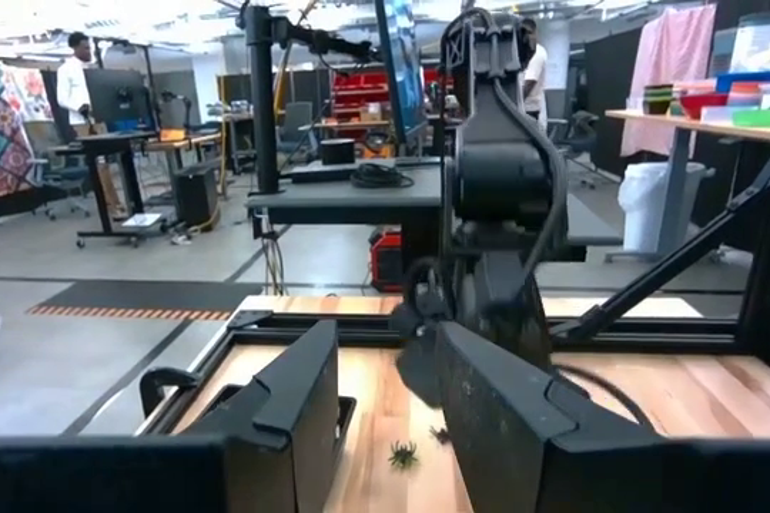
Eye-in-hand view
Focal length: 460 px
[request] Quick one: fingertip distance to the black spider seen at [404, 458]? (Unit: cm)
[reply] 40.8 centimeters
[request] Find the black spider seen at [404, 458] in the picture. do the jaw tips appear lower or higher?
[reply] higher
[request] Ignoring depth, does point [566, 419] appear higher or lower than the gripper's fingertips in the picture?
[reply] lower
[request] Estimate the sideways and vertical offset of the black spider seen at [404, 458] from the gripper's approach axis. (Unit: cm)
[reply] right 4.8 centimeters and down 29.5 centimeters
